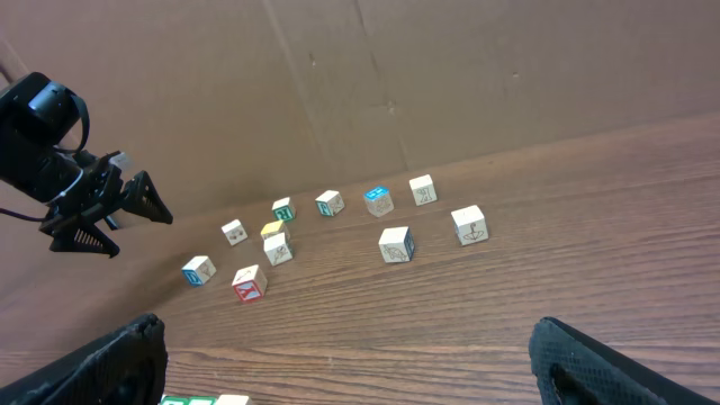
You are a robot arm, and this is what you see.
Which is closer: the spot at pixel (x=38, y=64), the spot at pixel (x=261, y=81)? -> the spot at pixel (x=261, y=81)
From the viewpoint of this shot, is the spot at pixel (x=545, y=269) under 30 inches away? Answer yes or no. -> yes
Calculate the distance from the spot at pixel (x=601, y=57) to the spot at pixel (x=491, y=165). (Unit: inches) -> approximately 7.7 inches
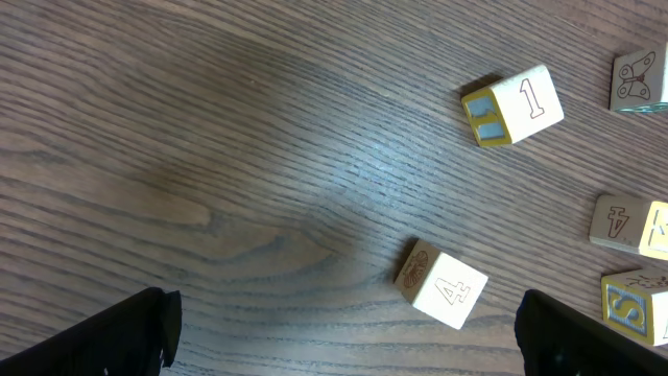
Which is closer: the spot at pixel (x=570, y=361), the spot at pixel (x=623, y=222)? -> the spot at pixel (x=570, y=361)
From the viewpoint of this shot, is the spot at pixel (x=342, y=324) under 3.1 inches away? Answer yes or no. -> no
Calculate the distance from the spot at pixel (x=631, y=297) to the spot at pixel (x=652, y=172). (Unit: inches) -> approximately 3.1 inches
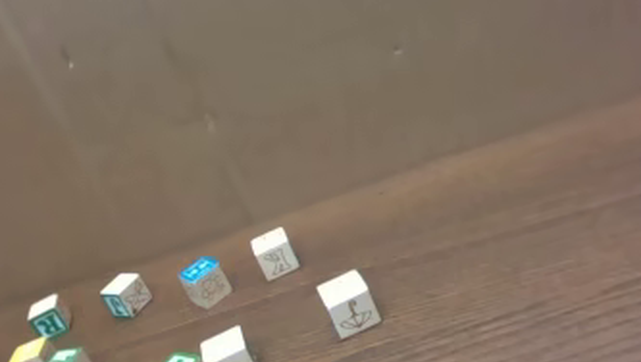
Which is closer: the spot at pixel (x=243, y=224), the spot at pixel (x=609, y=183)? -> the spot at pixel (x=609, y=183)
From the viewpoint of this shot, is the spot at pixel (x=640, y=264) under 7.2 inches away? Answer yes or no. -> no
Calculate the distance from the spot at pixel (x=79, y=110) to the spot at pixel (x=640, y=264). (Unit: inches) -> approximately 19.7 inches
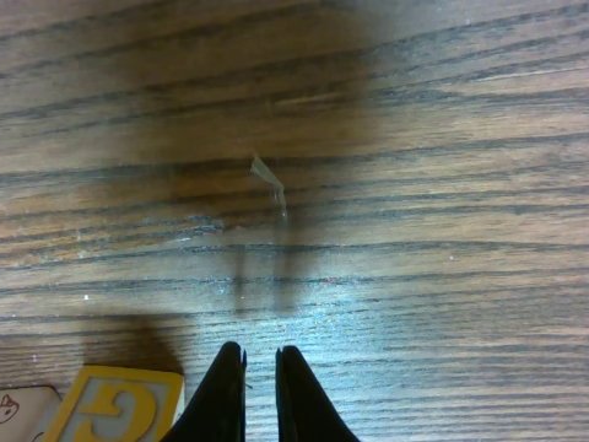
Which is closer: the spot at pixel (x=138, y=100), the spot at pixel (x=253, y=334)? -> the spot at pixel (x=138, y=100)
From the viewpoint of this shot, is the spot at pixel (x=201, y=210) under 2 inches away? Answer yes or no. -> no
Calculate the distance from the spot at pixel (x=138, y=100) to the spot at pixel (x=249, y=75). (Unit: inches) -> approximately 0.9 inches
